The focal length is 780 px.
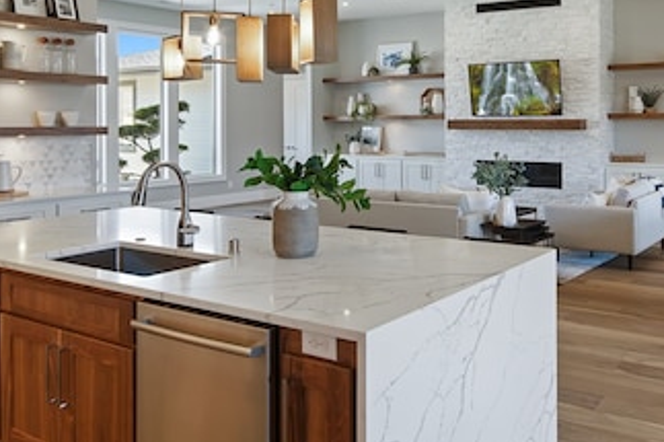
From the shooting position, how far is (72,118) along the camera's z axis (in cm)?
658

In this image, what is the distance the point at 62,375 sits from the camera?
9.36ft

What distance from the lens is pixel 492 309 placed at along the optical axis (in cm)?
252

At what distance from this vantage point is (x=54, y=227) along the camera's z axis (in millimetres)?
3974

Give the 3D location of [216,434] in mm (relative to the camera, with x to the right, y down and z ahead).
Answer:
(-329, 618, 2252)

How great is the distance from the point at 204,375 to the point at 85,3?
5250mm

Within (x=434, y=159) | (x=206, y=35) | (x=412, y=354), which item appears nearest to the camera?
(x=412, y=354)

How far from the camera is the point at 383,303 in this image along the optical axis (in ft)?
7.26

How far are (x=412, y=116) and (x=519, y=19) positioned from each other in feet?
7.82

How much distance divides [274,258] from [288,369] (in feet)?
3.08

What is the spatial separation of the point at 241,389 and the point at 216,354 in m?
0.13

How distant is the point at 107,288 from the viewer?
262 cm

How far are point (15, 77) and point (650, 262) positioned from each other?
6.03 metres

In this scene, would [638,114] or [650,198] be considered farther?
[638,114]

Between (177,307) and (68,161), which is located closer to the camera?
(177,307)

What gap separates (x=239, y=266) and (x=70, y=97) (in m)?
4.43

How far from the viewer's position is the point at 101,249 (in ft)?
11.0

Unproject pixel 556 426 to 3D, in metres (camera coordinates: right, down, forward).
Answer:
(0.94, 0.86, 3.15)

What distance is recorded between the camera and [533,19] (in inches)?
425

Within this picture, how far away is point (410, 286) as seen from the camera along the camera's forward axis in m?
2.42

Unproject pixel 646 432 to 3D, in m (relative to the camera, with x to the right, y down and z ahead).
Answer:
(1.42, 0.96, 3.36)

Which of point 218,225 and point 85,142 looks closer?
point 218,225

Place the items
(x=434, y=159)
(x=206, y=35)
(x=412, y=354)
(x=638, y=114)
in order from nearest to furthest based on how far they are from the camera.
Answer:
(x=412, y=354)
(x=206, y=35)
(x=638, y=114)
(x=434, y=159)
